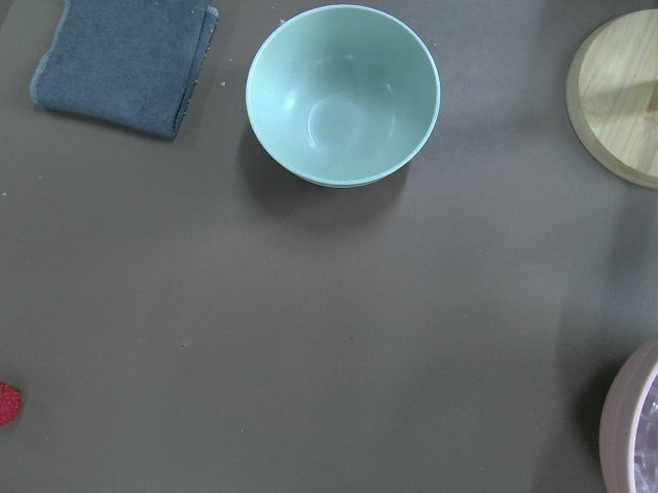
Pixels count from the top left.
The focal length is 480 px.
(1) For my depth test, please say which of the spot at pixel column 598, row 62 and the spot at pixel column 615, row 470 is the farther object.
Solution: The spot at pixel column 598, row 62 lies farther out.
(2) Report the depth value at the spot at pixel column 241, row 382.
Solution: Approximately 353 mm.
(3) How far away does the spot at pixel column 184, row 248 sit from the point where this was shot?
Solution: 370 mm or so.
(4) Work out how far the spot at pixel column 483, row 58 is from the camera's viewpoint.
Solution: It's roughly 392 mm from the lens.
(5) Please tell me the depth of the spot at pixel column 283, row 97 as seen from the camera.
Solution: Depth: 365 mm.
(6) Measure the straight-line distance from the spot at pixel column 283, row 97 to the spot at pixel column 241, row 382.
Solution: Approximately 218 mm.
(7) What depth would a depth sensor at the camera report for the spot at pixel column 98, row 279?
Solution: It's about 368 mm away.
